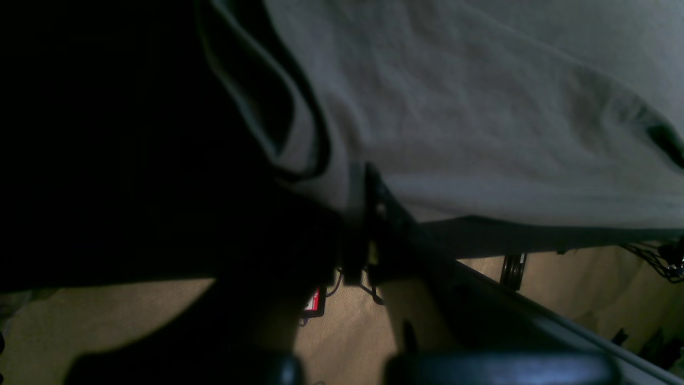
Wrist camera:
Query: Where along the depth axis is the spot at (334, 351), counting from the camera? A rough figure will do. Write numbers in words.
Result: One hundred two centimetres.
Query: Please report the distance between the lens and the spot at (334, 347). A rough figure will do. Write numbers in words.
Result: One hundred one centimetres.
